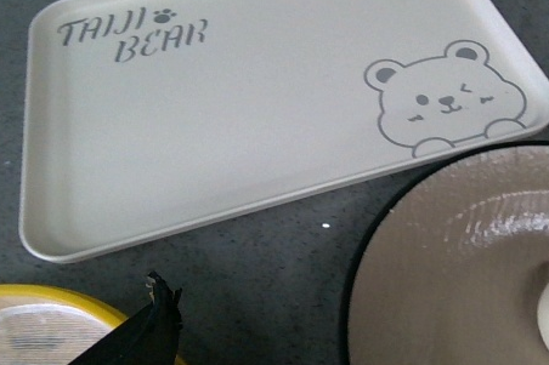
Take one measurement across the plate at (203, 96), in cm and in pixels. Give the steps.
True size ≈ 37.4 cm
Edge pixels: (24, 143), (497, 10)
Apparent size = √((497 - 24)² + (143 - 10)²) = 491 px
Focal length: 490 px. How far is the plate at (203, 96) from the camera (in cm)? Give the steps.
Distance = focal length × true size / apparent size = 490 × 37.4 / 491 = 37.3 cm
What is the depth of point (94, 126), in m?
0.362
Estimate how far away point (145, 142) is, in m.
0.350
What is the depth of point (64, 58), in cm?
40.7
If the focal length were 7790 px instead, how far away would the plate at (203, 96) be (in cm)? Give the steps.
Distance = focal length × true size / apparent size = 7790 × 37.4 / 491 = 593.4 cm
